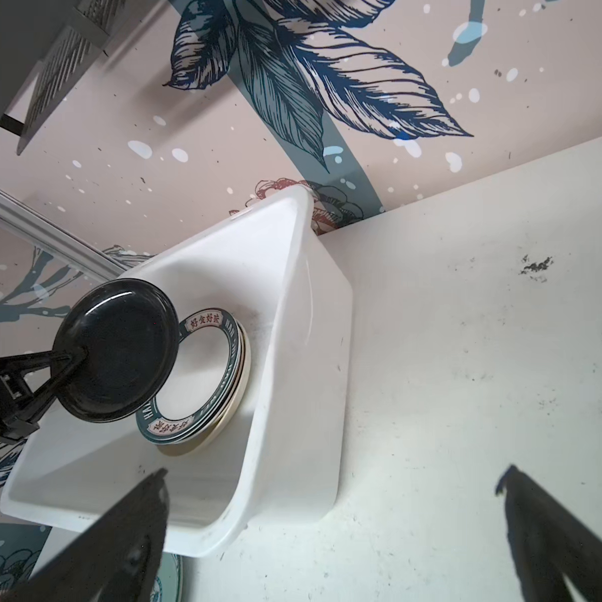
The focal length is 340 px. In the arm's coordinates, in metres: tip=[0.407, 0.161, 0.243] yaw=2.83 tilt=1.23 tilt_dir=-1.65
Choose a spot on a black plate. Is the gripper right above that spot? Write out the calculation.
Black plate: pixel (123, 320)
Going straight down, the gripper lands at: (507, 553)
Gap right in the picture ≈ -0.331 m
Gap up in the picture ≈ 0.218 m
Picture right, in the arm's axes = (cos(yaw), sin(yaw)) = (cos(2.83), sin(2.83)) = (-0.952, 0.307)
Picture up, in the arm's axes = (-sin(yaw), cos(yaw)) = (-0.307, -0.952)
Move = gap right × picture right + gap up × picture up = -0.331 × (-0.952, 0.307) + 0.218 × (-0.307, -0.952) = (0.248, -0.309) m
New position = tip + move = (0.407, 0.161) + (0.248, -0.309) = (0.655, -0.148) m
Length of the move = √(0.248² + (-0.309)²) = 0.396 m
Lined up (within 0.02 m)? 0.396 ≥ 0.02, so no
